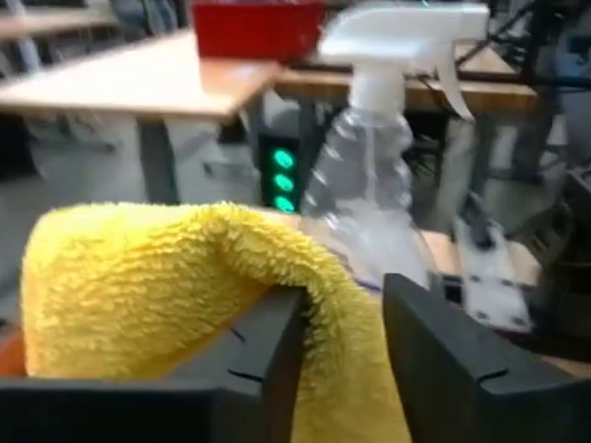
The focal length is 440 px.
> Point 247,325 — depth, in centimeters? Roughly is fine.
8 cm
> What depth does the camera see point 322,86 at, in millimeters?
1343 mm
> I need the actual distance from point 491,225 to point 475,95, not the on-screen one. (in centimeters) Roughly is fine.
92 cm
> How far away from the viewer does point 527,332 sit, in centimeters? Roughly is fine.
35 cm
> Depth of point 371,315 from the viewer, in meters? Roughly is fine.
0.10 m
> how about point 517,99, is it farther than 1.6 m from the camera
No
